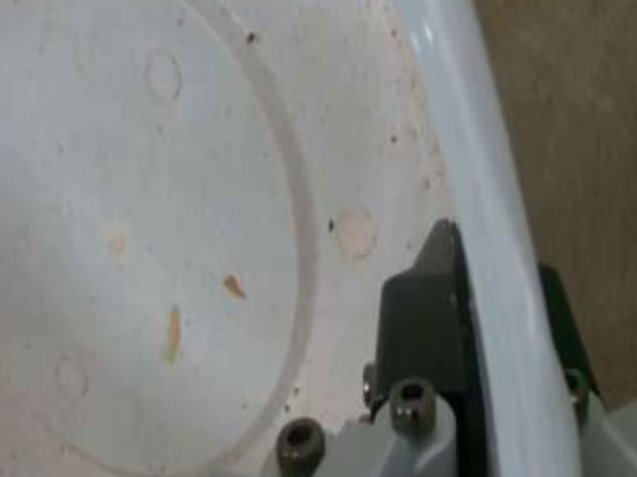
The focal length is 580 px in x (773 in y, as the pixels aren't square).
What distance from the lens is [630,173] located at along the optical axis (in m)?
0.64

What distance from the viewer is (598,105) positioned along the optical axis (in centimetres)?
65.1

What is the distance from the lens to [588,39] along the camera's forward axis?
0.64 metres

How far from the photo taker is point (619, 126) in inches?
25.15

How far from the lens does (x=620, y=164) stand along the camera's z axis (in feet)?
2.12

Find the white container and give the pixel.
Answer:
[116,196]

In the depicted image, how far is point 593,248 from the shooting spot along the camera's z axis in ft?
2.21

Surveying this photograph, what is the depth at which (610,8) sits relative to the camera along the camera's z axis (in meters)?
0.62
